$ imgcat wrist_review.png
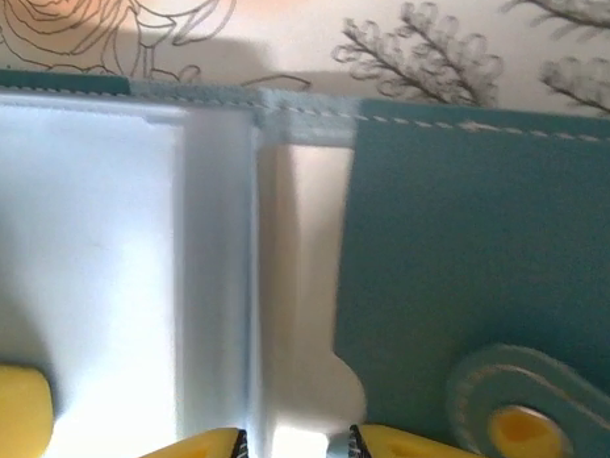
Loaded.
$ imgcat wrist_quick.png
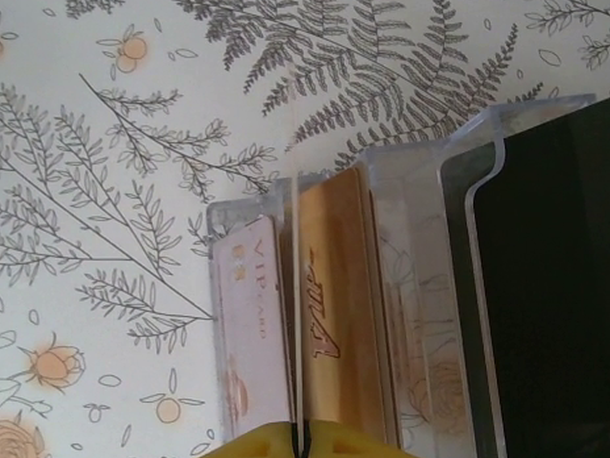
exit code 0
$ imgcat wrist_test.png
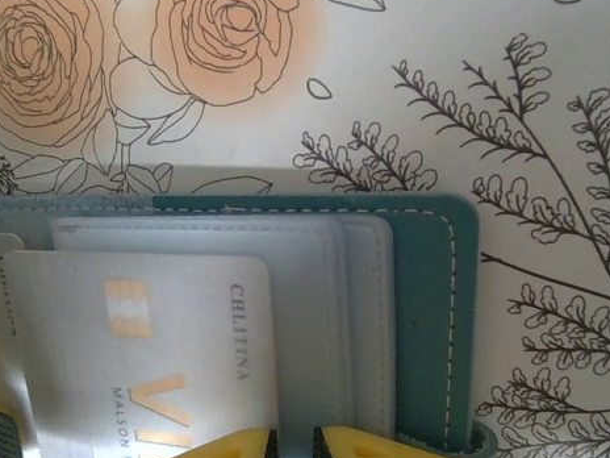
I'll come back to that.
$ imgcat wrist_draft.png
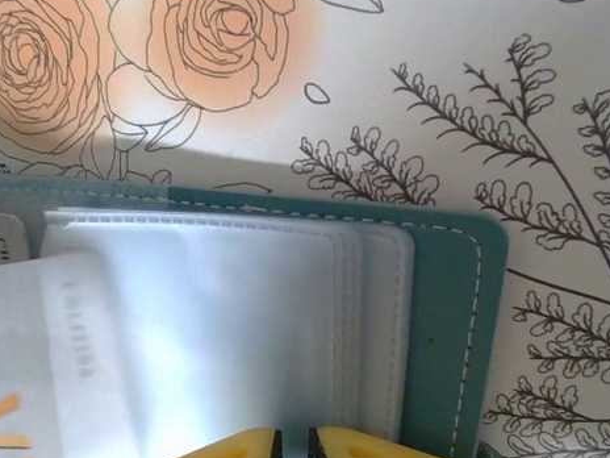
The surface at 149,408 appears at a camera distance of 9.5 centimetres.
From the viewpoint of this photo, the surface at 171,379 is 9.2 centimetres away.
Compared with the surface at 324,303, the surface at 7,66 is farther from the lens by 2.0 centimetres.
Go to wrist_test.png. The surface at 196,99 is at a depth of 9.3 centimetres.
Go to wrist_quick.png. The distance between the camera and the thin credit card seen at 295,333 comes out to 14.8 centimetres.
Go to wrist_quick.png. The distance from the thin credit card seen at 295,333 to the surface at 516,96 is 14.4 centimetres.
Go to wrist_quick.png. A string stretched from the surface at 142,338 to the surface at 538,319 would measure 14.4 centimetres.
